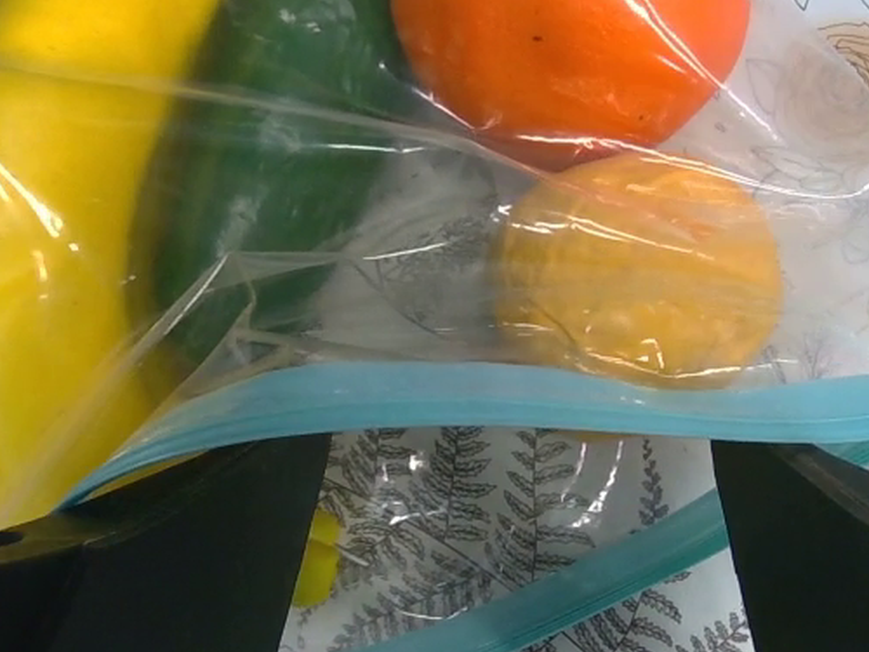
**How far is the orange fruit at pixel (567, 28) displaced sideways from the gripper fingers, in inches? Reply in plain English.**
0.4 inches to the right.

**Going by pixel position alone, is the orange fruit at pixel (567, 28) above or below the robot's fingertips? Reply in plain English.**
In the 2D image, the orange fruit at pixel (567, 28) is above the robot's fingertips.

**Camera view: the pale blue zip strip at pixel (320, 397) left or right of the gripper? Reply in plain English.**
Left, I think.

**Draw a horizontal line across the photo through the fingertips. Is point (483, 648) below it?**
Yes.

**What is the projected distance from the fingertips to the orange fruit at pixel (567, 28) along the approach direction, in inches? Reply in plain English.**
2.1 inches.

